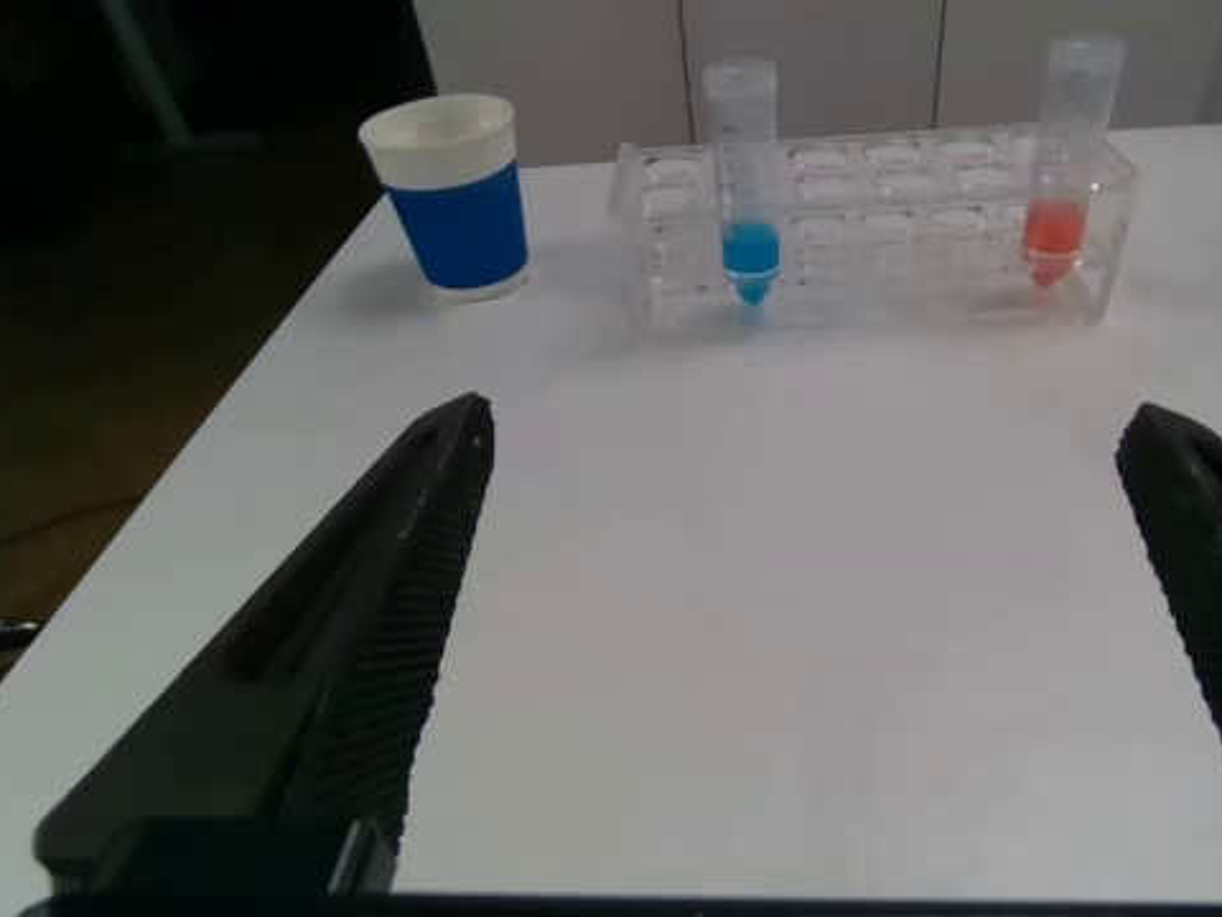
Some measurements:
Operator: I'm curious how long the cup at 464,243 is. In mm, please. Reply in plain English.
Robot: The longest measurement of the cup at 464,243 is around 106 millimeters.
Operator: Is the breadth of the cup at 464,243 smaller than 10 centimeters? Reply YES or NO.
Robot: YES
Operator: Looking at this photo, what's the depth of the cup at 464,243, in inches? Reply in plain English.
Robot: Measured from the camera, the cup at 464,243 is 17.1 inches away.
